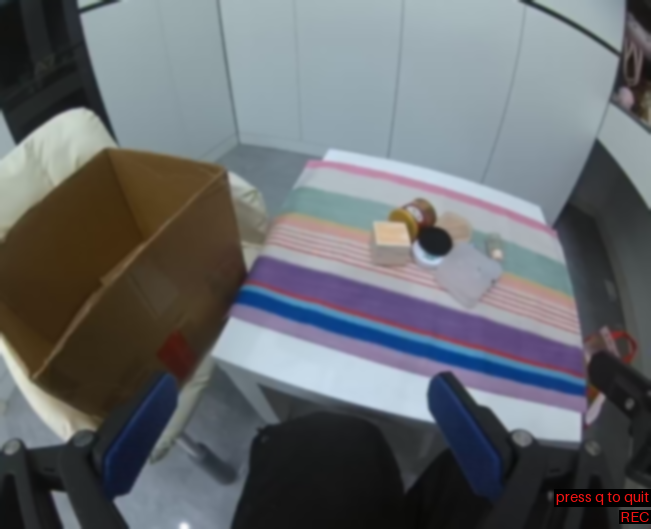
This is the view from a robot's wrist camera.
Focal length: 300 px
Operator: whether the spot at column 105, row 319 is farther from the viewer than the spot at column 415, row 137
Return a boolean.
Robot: false
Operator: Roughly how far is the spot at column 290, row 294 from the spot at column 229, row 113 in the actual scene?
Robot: ~148.8 centimetres
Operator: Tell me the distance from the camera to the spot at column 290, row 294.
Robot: ~40.5 centimetres
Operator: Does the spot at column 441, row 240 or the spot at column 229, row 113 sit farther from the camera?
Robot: the spot at column 229, row 113
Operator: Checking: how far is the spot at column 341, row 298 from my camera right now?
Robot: ~40.4 centimetres
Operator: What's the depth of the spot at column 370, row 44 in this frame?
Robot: ~99.3 centimetres
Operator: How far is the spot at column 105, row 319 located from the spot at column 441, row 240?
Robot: ~45.3 centimetres
